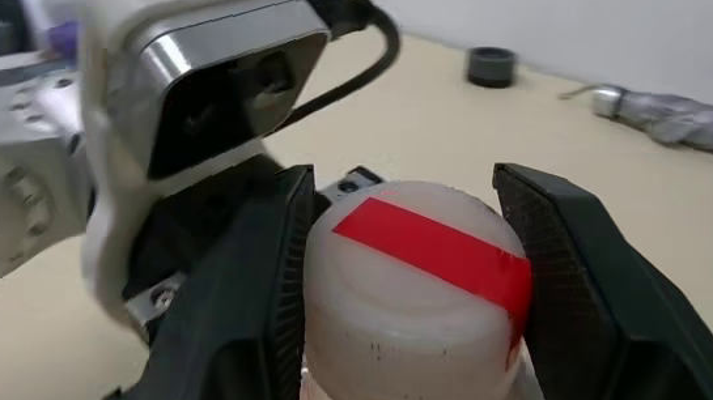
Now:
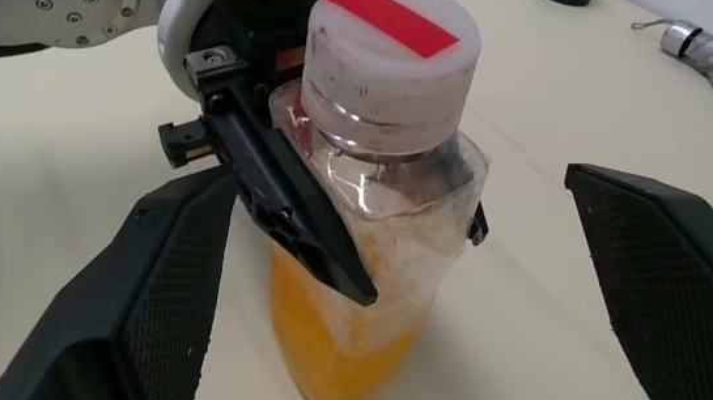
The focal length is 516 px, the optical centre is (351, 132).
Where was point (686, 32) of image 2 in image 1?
[613, 94]
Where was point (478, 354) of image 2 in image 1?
out of view
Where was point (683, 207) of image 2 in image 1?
on the gripper
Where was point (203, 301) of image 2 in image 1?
on the gripper
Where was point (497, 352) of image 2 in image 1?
out of view
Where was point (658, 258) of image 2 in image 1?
on the gripper
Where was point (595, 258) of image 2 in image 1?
on the gripper
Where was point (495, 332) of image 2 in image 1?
out of view
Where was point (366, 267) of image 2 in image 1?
out of view
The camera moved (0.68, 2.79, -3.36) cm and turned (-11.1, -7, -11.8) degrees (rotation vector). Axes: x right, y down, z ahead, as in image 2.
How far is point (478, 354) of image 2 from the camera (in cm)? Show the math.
Same point in image 1: out of view, so can't triangulate
Estimated depth ≈ 24.0 cm
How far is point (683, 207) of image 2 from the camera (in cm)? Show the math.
Same point in image 1: it moves with the camera, so can't triangulate
Estimated depth ≈ 7.5 cm
